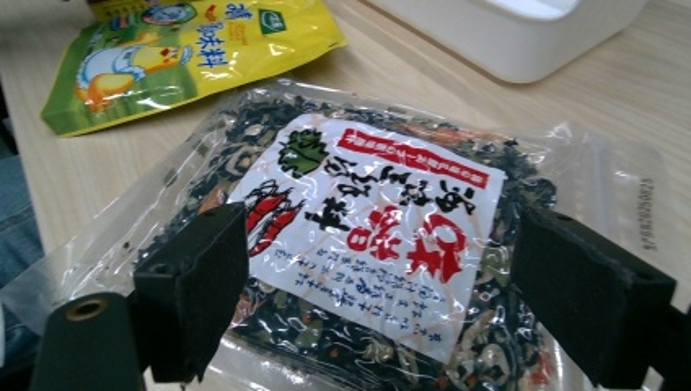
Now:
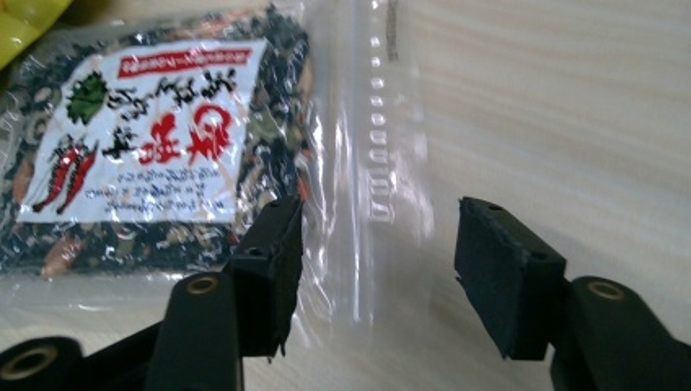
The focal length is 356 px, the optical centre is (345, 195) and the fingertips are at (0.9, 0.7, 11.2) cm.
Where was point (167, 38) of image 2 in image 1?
[398, 127]
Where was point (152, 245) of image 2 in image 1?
[342, 349]
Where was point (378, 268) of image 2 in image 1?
out of view
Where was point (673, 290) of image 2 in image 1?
out of view
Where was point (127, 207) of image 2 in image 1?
[323, 289]
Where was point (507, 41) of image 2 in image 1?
out of view
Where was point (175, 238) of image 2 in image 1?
[373, 354]
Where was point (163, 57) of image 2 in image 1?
[393, 146]
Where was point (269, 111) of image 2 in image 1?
[507, 252]
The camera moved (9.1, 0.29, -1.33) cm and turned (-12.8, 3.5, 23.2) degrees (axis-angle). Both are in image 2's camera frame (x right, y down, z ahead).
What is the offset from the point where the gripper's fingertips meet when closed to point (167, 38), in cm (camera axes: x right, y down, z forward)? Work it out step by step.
Match in image 1: (398, 127)
Lens distortion: small
Corrected for the turn = (398, 127) rotated by (12.8, -3.5, -23.2) degrees = (330, 30)
Shift in x = 330 − 167 = 163 px
Pixels from centre = 330 − 345 = -15 px
Depth = (focal length × move right − pixels from centre × move ahead) / shift = (356 × 9.1 − (-15) × (-1.33)) / 163 = (3239.6 − 19.95) / 163 = 3219.65 / 163 = 19.8 cm
Right of the camera = (x − centre x) × depth / focal length = (167 − 345) × 19.8 / 356 = -9.9 cm
Down from the camera = (y − centre y) × depth / focal length = (38 − 195) × 19.8 / 356 = -8.7 cm
Offset = (right, down, depth) − fingertips = (-9.9, -8.7, 19.8) − (0.9, 0.7, 11.2) = (-10.8, -9.4, 8.6) cm
Would the fingertips close on that exact spot? no
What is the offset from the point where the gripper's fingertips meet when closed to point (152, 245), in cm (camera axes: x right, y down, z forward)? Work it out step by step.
Match in image 1: (342, 349)
Lens distortion: small
Corrected for the turn = (342, 349) rotated by (12.8, -3.5, -23.2) degrees = (363, 257)
Shift in x = 363 − 152 = 211 px
Pixels from centre = 363 − 345 = 18 px
Depth = (focal length × move right − pixels from centre × move ahead) / shift = (356 × 9.1 − 18 × (-1.33)) / 211 = (3239.6 − (-23.94)) / 211 = 3263.54 / 211 = 15.5 cm
Right of the camera = (x − centre x) × depth / focal length = (152 − 345) × 15.5 / 356 = -8.4 cm
Down from the camera = (y − centre y) × depth / focal length = (245 − 195) × 15.5 / 356 = 2.2 cm
Offset = (right, down, depth) − fingertips = (-8.4, 2.2, 15.5) − (0.9, 0.7, 11.2) = (-9.3, 1.5, 4.3) cm
Would the fingertips close on that exact spot? no
